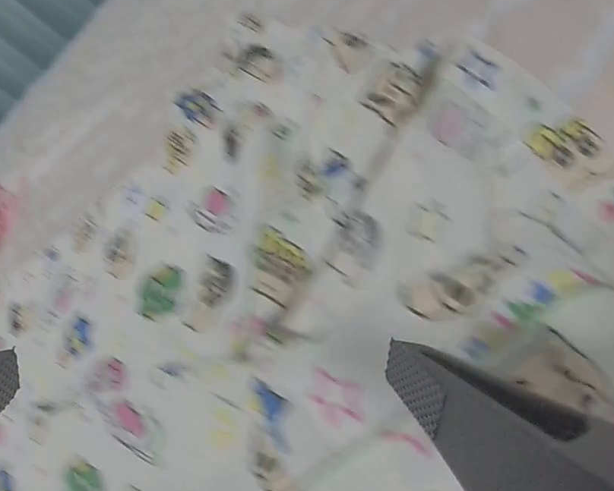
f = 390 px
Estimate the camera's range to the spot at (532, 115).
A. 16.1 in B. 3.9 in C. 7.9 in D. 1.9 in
C
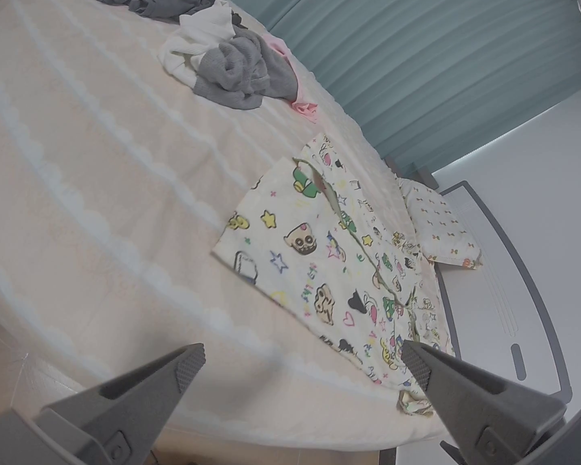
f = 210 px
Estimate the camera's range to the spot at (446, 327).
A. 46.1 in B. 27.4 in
B
